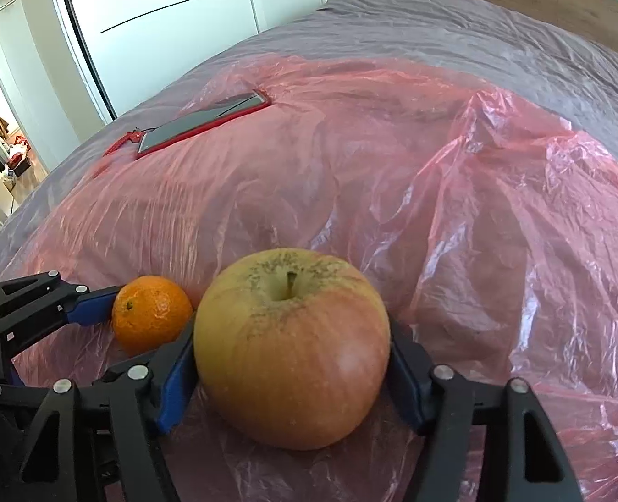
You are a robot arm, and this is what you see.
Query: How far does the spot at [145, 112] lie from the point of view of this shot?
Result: 33.9cm
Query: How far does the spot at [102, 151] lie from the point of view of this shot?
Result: 28.0cm
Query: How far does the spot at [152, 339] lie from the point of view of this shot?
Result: 10.5cm
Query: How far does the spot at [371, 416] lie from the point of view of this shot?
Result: 8.7cm
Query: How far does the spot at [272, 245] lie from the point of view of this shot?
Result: 13.6cm
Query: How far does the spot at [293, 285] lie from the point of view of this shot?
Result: 8.7cm
